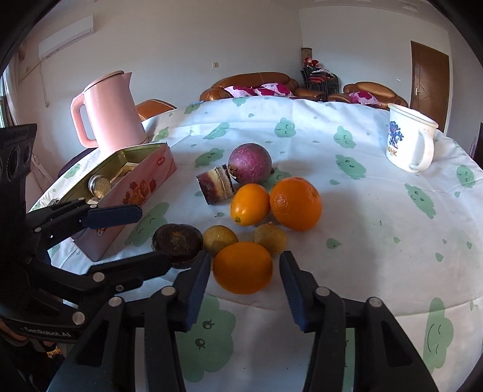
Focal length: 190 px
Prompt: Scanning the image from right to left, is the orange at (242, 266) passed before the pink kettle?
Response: yes

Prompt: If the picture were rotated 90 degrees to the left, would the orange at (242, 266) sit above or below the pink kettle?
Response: above

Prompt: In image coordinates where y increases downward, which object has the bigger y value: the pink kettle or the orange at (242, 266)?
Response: the orange

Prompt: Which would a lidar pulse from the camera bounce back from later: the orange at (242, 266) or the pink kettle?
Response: the pink kettle

